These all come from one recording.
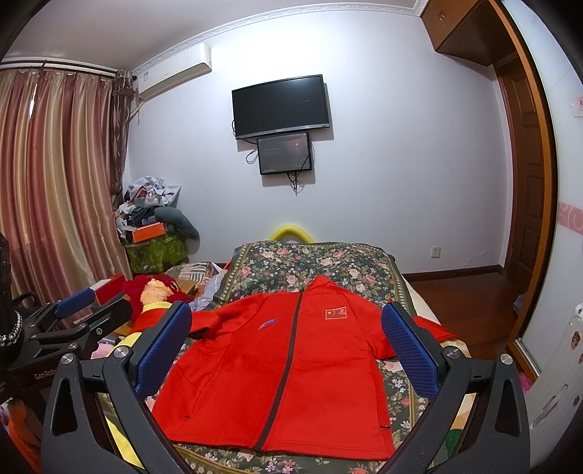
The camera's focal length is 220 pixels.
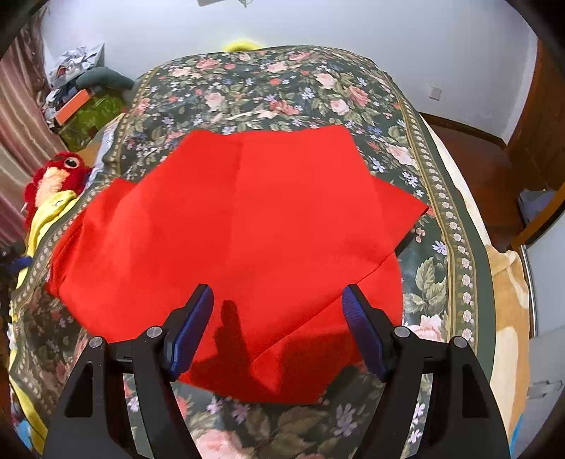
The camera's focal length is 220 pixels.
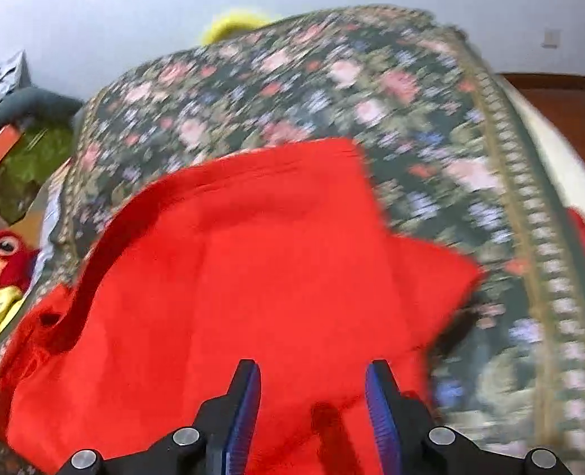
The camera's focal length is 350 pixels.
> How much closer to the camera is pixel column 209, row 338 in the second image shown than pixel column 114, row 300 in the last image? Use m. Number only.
0.10
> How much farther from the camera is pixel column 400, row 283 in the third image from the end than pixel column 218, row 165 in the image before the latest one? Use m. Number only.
0.55
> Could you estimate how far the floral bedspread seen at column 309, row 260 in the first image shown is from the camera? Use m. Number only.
0.96
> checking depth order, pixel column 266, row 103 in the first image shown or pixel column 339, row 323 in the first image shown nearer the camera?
pixel column 339, row 323 in the first image shown
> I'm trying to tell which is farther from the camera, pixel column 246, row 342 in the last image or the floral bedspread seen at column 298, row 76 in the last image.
floral bedspread seen at column 298, row 76 in the last image
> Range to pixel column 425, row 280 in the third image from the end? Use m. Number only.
1.61
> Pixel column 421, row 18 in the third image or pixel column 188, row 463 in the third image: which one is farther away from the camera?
pixel column 421, row 18 in the third image
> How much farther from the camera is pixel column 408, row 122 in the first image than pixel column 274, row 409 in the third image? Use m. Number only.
1.17
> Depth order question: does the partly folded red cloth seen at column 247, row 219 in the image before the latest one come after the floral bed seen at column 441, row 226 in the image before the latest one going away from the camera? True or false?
False.
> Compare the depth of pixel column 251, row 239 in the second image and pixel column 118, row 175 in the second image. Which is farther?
pixel column 118, row 175 in the second image
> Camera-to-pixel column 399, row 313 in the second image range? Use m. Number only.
0.12
